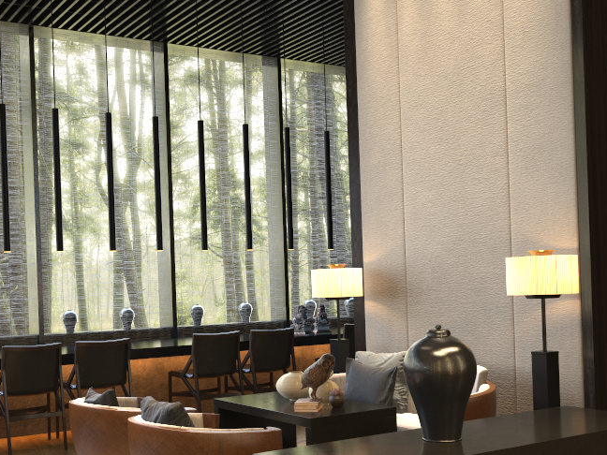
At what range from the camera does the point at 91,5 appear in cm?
800

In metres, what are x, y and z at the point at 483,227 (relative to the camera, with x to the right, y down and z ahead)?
(1.14, 0.00, 5.38)

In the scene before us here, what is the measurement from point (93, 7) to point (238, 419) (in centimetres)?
468

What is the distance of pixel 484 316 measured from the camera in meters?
5.35

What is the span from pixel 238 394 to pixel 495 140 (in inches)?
127

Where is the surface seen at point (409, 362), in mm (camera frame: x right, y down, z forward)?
(450, 575, 3525)

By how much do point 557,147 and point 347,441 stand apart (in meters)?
2.32

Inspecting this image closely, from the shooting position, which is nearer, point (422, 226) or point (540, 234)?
point (540, 234)

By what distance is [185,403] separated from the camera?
7.71m

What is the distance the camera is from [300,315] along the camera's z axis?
326 inches

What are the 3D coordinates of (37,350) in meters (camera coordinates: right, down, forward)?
(-2.02, 0.93, 6.14)

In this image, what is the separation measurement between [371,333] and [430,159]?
140 cm

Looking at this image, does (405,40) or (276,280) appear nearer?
(405,40)

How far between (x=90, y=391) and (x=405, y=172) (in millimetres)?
2715

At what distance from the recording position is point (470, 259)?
546 centimetres

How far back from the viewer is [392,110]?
611 cm

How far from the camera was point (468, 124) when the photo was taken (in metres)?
5.50

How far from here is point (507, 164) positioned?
524cm

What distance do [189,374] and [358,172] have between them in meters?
2.30

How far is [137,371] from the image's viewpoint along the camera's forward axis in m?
7.46

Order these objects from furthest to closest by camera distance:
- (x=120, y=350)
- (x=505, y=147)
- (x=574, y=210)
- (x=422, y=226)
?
(x=120, y=350) → (x=422, y=226) → (x=505, y=147) → (x=574, y=210)

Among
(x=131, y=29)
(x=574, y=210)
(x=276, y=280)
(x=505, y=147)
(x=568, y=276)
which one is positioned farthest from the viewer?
(x=276, y=280)

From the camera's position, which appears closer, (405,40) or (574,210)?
(574,210)
